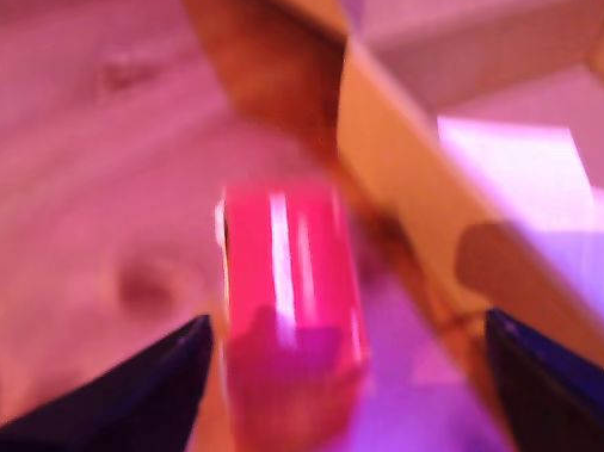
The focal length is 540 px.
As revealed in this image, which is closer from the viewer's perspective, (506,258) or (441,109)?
(506,258)

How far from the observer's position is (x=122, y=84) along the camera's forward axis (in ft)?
1.06

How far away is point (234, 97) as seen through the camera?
0.32 meters

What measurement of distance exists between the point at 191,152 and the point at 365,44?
0.11 metres

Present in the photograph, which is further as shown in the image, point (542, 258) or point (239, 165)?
point (239, 165)

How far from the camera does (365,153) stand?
0.27 metres

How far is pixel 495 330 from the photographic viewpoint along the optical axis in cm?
11.8

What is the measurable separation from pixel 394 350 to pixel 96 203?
0.517ft

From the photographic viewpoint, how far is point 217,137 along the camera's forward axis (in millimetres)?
299

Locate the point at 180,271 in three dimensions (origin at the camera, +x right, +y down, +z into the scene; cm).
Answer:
(-5.4, 2.0, 24.5)

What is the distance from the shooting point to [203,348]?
0.403ft

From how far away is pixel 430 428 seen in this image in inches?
8.10

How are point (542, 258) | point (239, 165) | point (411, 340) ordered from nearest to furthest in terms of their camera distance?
point (542, 258) < point (411, 340) < point (239, 165)

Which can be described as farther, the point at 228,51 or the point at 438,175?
the point at 228,51

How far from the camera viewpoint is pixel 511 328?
0.375 feet

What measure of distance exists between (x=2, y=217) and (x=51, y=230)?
0.03 meters

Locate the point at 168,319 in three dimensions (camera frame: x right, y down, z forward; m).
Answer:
(-0.056, 0.039, 0.230)

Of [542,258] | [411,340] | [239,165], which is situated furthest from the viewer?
[239,165]

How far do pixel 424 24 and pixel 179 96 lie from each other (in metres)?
0.15

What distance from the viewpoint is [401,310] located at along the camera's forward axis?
0.24 meters

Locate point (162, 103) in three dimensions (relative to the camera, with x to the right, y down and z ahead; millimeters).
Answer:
(-80, -71, 315)

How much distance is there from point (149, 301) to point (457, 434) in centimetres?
13.6

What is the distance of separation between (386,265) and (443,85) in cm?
11.0
